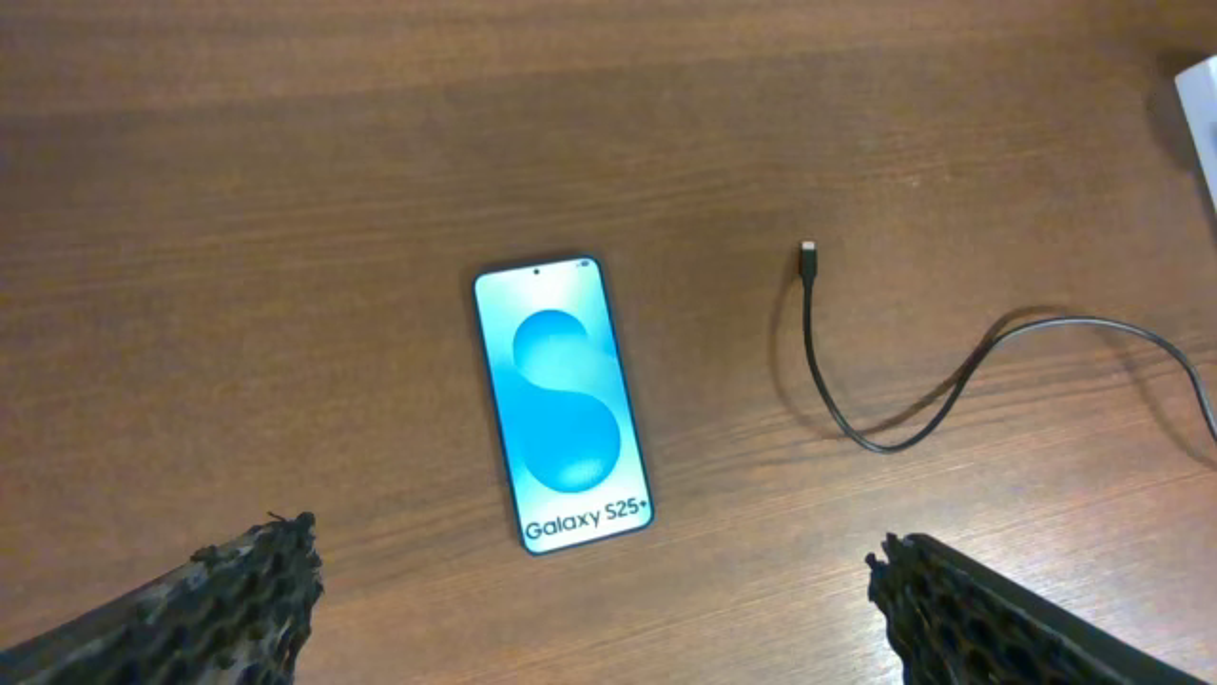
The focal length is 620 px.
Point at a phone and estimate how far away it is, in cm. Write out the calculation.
Position in the image: (567, 430)
Opposite edges: (532, 265), (591, 540)
Size in the image = sqrt((591 - 532)**2 + (540 - 265)**2) = 281 px
True size ~ 15.8 cm
Distance from the camera = focal length * true size / size in the image = 620 * 15.8 / 281 = 34.9 cm
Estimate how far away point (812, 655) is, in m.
0.361
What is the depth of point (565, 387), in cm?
34.9
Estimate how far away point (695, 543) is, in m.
0.357
